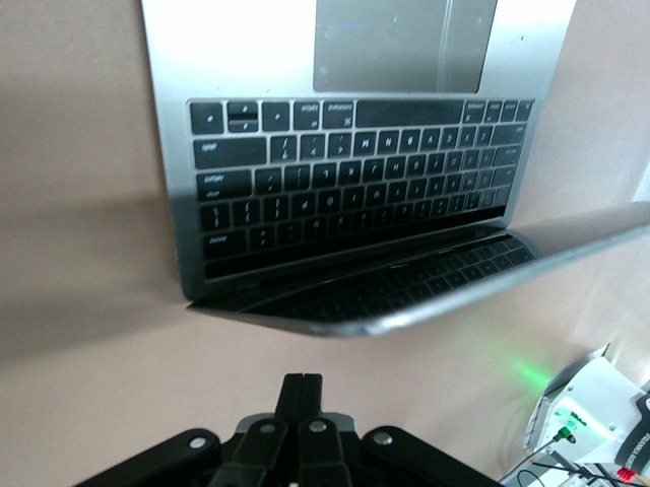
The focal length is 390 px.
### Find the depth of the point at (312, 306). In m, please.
Around 0.202 m

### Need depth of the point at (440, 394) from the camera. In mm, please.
Around 476 mm

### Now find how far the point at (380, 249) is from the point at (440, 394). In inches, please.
Around 10.4 in

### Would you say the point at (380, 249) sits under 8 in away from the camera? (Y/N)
N

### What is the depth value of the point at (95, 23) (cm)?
Around 16.7 cm

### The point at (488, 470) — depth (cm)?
Around 69.9 cm

